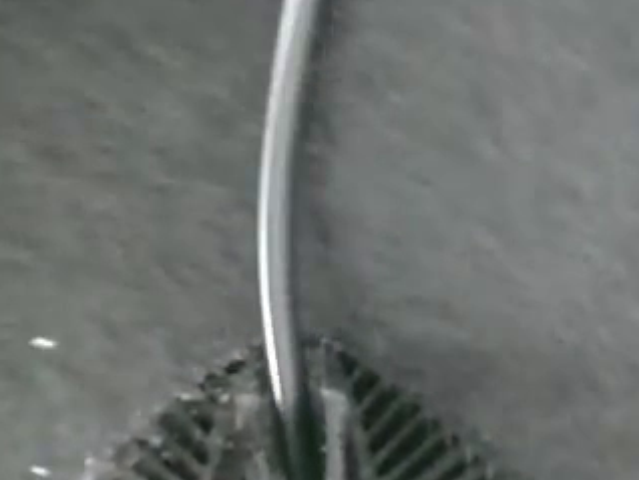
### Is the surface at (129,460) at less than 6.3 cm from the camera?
no

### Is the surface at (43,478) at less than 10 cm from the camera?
no

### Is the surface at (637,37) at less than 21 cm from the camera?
yes

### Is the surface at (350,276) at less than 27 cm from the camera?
yes

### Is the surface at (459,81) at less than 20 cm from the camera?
yes

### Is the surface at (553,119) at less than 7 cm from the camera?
no

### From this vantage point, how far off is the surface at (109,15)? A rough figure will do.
10 cm

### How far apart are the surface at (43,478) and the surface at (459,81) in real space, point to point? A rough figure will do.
8 cm

